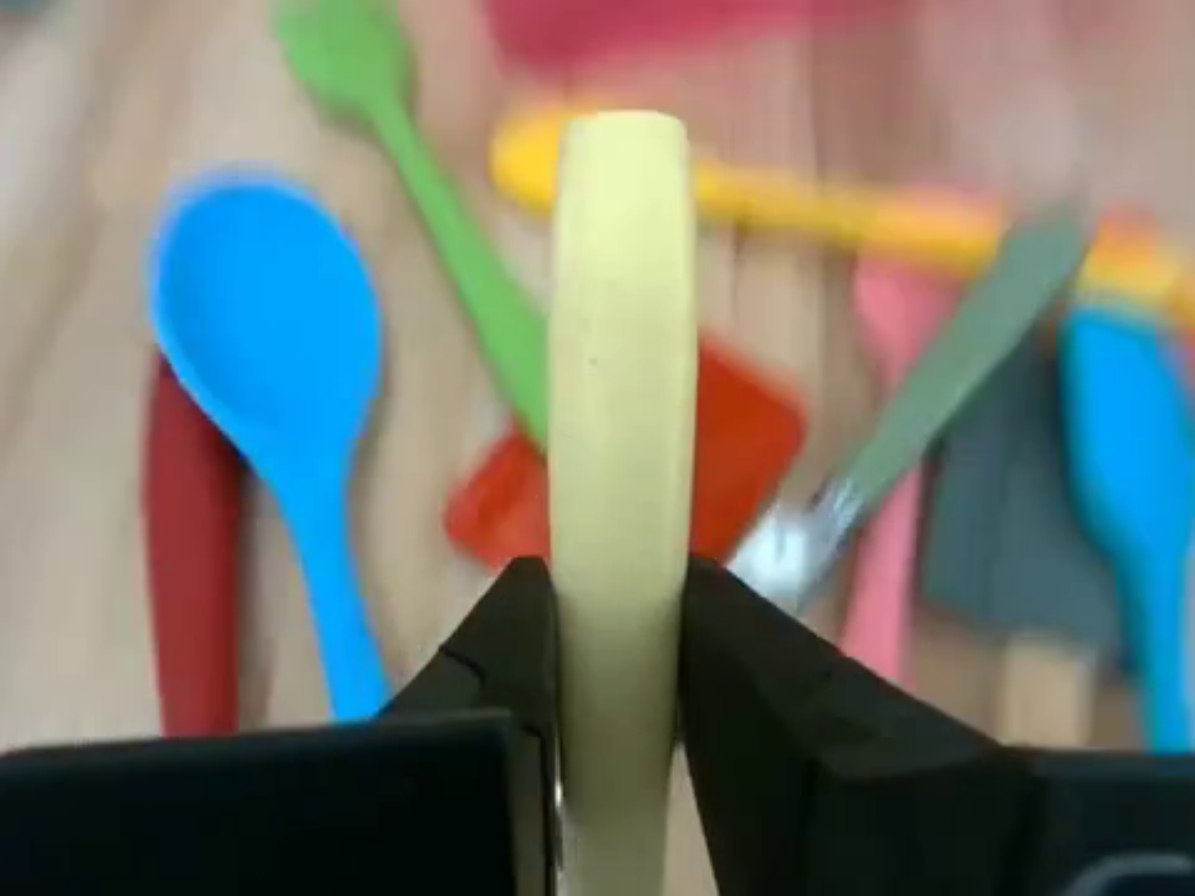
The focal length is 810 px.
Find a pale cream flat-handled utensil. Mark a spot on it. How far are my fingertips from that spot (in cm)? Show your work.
Where the fingertips would meet: pixel (637, 597), depth: about 11.0 cm
Pale cream flat-handled utensil: pixel (623, 377), depth: about 9.2 cm
Ahead = object depth - fingertip depth = 9.2 - 11.0 = -1.8 cm
Right of the fingertips: about -0.3 cm
Down from the fingertips: about -2.8 cm
Total distance = sqrt(ahead^2 + right^2 + down^2) = sqrt((-1.8)^2 + (-0.3)^2 + (-2.8)^2) = 3.3 cm
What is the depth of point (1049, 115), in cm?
26.1
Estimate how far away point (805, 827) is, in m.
0.063
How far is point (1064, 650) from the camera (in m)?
0.189
